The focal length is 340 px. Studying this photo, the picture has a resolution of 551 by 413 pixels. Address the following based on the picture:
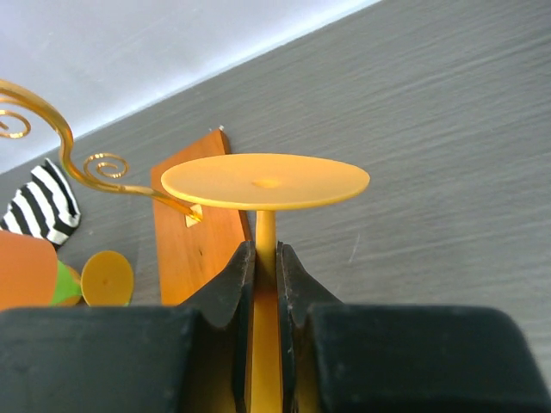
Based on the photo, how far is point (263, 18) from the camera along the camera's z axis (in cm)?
47.1

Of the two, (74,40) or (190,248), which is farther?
(74,40)

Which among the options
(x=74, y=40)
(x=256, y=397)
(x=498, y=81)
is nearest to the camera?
(x=256, y=397)

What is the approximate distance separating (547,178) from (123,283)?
1.489 ft

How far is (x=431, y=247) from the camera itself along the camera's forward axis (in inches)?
11.59

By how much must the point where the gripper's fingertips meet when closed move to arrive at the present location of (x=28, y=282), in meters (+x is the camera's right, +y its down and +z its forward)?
(-0.149, 0.027, 0.059)

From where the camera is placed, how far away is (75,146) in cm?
63.5

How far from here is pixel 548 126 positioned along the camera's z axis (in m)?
0.29

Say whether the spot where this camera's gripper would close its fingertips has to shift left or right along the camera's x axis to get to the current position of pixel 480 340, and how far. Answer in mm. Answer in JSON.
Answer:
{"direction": "right", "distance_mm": 22}

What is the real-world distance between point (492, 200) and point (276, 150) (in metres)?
0.23

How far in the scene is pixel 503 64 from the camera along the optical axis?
32.5 centimetres

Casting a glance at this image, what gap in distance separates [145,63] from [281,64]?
0.727ft

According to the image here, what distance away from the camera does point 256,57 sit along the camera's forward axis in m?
0.49

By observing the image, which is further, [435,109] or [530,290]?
[435,109]

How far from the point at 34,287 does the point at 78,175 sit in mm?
124

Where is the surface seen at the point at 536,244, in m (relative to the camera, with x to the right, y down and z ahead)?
(0.208, 0.027, 0.261)

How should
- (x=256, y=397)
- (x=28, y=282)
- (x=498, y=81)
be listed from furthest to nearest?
(x=498, y=81)
(x=28, y=282)
(x=256, y=397)

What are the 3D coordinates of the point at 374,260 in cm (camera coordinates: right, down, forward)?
(9.5, 4.6, 31.2)

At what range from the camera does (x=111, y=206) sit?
1.700ft

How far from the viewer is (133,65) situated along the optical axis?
52.9cm

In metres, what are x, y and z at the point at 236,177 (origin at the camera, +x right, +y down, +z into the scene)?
(-0.014, -0.013, 0.133)

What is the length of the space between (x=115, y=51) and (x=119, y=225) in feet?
0.86

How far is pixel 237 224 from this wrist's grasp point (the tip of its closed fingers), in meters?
0.23

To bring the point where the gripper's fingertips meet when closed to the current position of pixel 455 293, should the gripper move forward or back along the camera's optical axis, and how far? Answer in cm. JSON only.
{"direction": "forward", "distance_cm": 12.4}

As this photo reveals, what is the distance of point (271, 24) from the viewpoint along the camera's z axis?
0.48m

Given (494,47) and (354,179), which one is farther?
(494,47)

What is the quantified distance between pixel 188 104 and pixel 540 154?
0.45m
